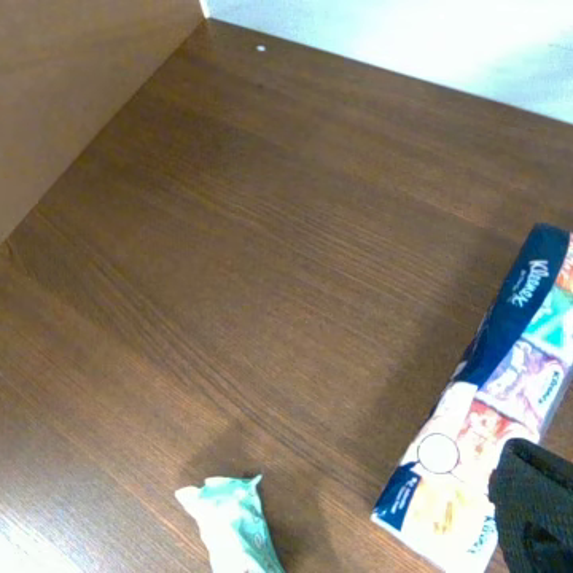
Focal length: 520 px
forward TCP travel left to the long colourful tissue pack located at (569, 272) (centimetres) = 28.0
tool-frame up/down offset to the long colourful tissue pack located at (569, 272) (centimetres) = 8.7 down
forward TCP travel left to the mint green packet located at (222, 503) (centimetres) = 19.9
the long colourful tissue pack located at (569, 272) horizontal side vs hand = right
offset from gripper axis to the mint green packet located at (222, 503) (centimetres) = 1.5 to the left; 23.6 down
